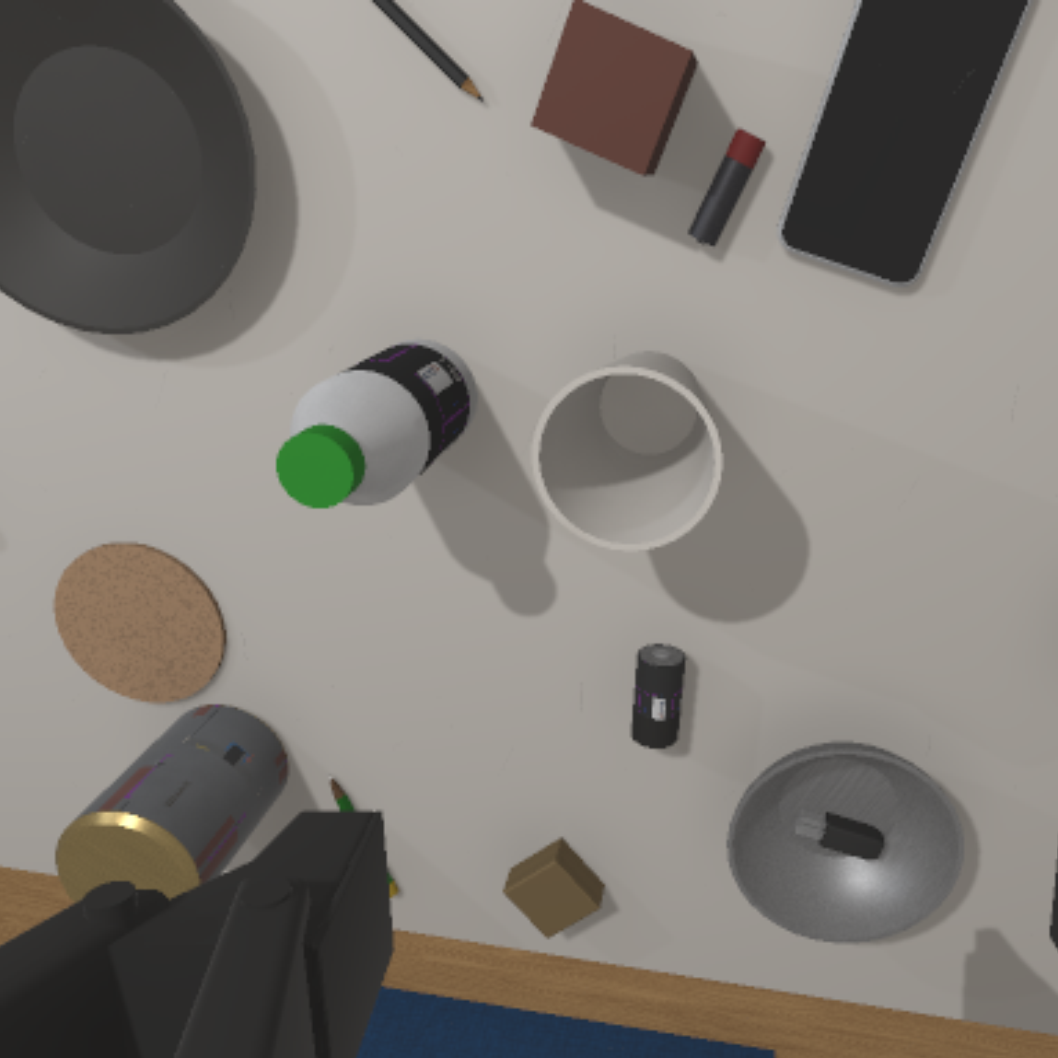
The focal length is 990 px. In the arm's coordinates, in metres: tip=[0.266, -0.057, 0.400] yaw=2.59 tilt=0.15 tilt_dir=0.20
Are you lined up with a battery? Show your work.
Battery: at (727, 186)
Going straight down, the gripper lands at: (741, 342)
Gap right in the image ≈ -0.008 m
Gap up in the image ≈ 0.072 m
Image right, in the arm's axes = (cos(yaw), sin(yaw)) = (cos(2.59), sin(2.59)) = (-0.852, 0.524)
Image up, in the arm's axes = (-sin(yaw), cos(yaw)) = (-0.524, -0.852)
Move = gap right × image right + gap up × image up = -0.008 × (-0.852, 0.524) + 0.072 × (-0.524, -0.852) = (-0.031, -0.066) m
New position = tip + move = (0.266, -0.057) + (-0.031, -0.066) = (0.235, -0.123) m
Length of the move = √((-0.031)² + (-0.066)²) = 0.073 m
Lined up (within 0.02 m)? 0.073 ≥ 0.02, so no
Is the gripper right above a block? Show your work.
Block: at (614, 89)
Going straight down, the gripper lands at: (741, 342)
Gap right in the image ≈ -0.053 m
Gap up in the image ≈ 0.109 m
Image right, in the arm's axes = (cos(yaw), sin(yaw)) = (cos(2.59), sin(2.59)) = (-0.852, 0.524)
Image up, in the arm's axes = (-sin(yaw), cos(yaw)) = (-0.524, -0.852)
Move = gap right × image right + gap up × image up = -0.053 × (-0.852, 0.524) + 0.109 × (-0.524, -0.852) = (-0.012, -0.121) m
New position = tip + move = (0.266, -0.057) + (-0.012, -0.121) = (0.254, -0.178) m
Length of the move = √((-0.012)² + (-0.121)²) = 0.122 m
Lined up (within 0.02 m)? 0.122 ≥ 0.02, so no
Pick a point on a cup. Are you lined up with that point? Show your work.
Cup: at (628, 454)
Going straight down, the gripper lands at: (741, 342)
Gap right in the image ≈ -0.054 m
Gap up in the image ≈ -0.055 m
Image right, in the arm's axes = (cos(yaw), sin(yaw)) = (cos(2.59), sin(2.59)) = (-0.852, 0.524)
Image up, in the arm's axes = (-sin(yaw), cos(yaw)) = (-0.524, -0.852)
Move = gap right × image right + gap up × image up = -0.054 × (-0.852, 0.524) + (-0.055) × (-0.524, -0.852) = (0.075, 0.019) m
New position = tip + move = (0.266, -0.057) + (0.075, 0.019) = (0.341, -0.038) m
Length of the move = √(0.075² + 0.019²) = 0.077 m
Lined up (within 0.02 m)? 0.077 ≥ 0.02, so no
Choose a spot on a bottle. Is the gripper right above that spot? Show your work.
Bottle: at (377, 426)
Going straight down, the gripper lands at: (741, 342)
Gap right in the image ≈ -0.144 m
Gap up in the image ≈ -0.017 m
Image right, in the arm's axes = (cos(yaw), sin(yaw)) = (cos(2.59), sin(2.59)) = (-0.852, 0.524)
Image up, in the arm's axes = (-sin(yaw), cos(yaw)) = (-0.524, -0.852)
Move = gap right × image right + gap up × image up = -0.144 × (-0.852, 0.524) + (-0.017) × (-0.524, -0.852) = (0.132, -0.061) m
New position = tip + move = (0.266, -0.057) + (0.132, -0.061) = (0.398, -0.118) m
Length of the move = √(0.132² + (-0.061)²) = 0.145 m
Lined up (within 0.02 m)? 0.145 ≥ 0.02, so no
